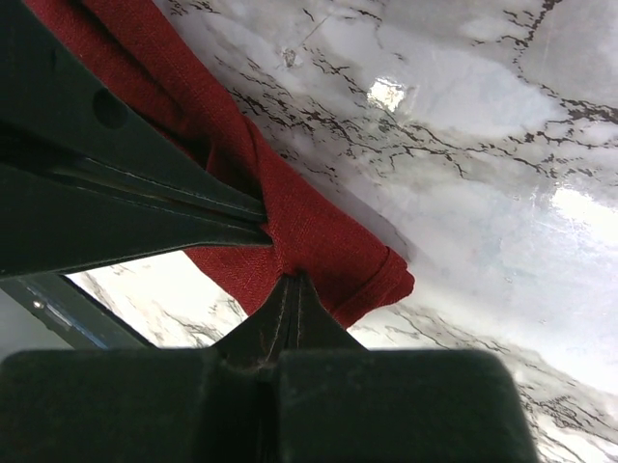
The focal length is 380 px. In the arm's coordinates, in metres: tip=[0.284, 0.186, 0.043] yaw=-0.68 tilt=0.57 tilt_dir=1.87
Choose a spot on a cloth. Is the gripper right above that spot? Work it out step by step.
Cloth: at (126, 40)
Where the gripper would land: (328, 245)
Error right in the image ≈ -0.072 m
Error up in the image ≈ 0.083 m
Image right, in the arm's axes = (cos(yaw), sin(yaw)) = (cos(-0.68), sin(-0.68)) = (0.778, -0.629)
Image up, in the arm's axes = (-sin(yaw), cos(yaw)) = (0.629, 0.778)
Move = error right × image right + error up × image up = -0.072 × (0.778, -0.629) + 0.083 × (0.629, 0.778) = (-0.004, 0.110) m
Target = tip + move = (0.284, 0.186) + (-0.004, 0.110) = (0.280, 0.296) m
Length of the move = √((-0.004)² + 0.110²) = 0.110 m
Lined up (within 0.02 m)? 0.110 ≥ 0.02, so no
